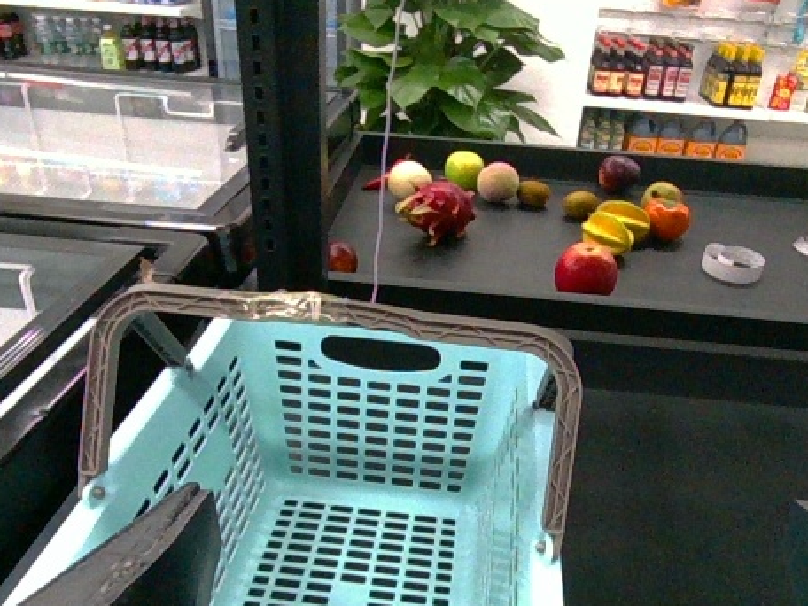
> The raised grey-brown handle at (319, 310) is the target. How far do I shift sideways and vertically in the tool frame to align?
left 7.2 centimetres and down 9.6 centimetres
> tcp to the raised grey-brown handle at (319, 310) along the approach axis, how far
28.9 centimetres
